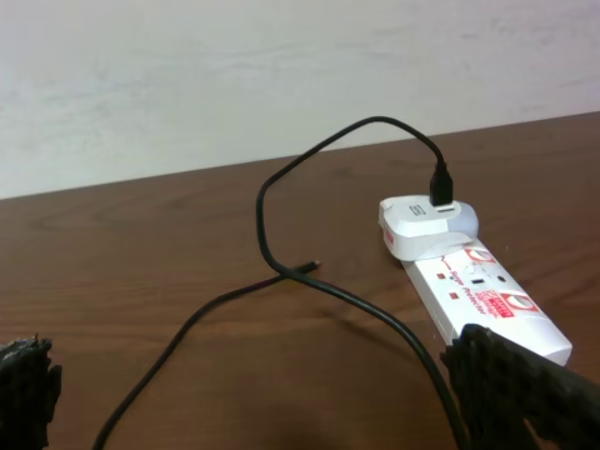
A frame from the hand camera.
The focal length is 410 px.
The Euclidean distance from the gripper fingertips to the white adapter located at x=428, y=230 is 265 mm.
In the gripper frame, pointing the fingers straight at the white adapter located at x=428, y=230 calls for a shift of 145 mm to the right and 65 mm down.
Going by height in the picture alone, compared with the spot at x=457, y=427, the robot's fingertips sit higher.
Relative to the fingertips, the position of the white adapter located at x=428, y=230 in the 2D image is higher.
